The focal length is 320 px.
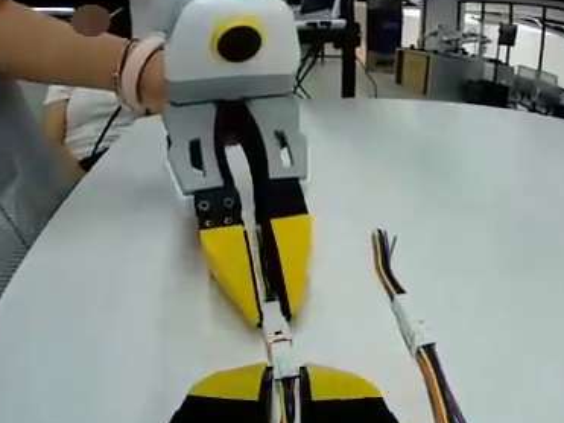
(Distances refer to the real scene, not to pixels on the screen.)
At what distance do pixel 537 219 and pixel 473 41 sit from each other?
5.084 m

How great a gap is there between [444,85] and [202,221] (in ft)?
15.066

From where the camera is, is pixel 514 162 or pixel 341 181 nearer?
pixel 341 181

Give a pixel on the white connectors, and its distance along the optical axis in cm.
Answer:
(275, 344), 13.2 cm

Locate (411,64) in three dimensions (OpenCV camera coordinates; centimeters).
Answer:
(185.0, -212.6, 401.3)

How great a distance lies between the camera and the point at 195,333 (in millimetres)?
146

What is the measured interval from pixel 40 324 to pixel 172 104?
15.7cm

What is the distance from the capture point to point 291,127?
0.183 m

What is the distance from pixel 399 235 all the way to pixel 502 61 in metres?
5.068

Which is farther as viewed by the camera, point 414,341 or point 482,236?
point 482,236

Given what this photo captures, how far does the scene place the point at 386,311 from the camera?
0.511 feet

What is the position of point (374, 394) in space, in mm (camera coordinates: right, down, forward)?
(28, 54, 81)

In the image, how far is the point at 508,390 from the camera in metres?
0.104

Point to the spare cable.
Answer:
[420, 350]

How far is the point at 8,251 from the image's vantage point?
200 millimetres

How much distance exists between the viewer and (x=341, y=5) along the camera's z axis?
0.485 metres

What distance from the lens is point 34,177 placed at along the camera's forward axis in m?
0.254

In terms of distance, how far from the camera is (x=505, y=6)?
141.89 inches

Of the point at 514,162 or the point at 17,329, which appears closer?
the point at 17,329
